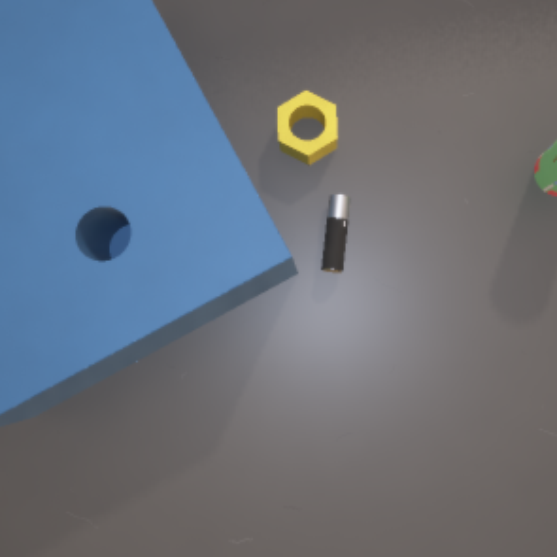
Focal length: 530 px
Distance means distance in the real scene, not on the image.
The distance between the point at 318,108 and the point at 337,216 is 7.2cm.
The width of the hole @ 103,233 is 2.9cm.
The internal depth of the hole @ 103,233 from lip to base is 4.5cm.
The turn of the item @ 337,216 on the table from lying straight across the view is 83°.
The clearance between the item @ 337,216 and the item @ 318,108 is 2.7cm.
